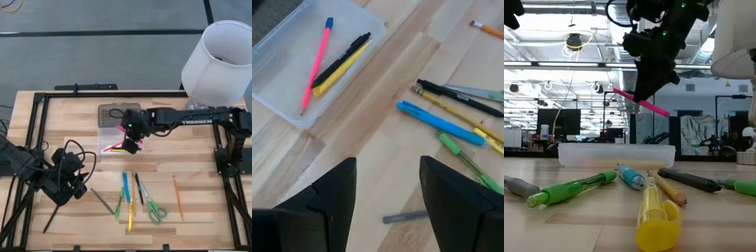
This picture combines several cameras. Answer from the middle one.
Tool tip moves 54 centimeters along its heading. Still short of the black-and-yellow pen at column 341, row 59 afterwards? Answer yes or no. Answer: No.
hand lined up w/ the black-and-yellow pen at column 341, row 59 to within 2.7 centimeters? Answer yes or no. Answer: No.
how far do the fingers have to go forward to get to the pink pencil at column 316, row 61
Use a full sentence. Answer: The remaining forward travel before the fingers are even with the pink pencil at column 316, row 61 is 26.5 centimeters.
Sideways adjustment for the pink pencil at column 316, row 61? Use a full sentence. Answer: For the fingers to line up with the pink pencil at column 316, row 61, the hand should shift 9.2 centimeters left.
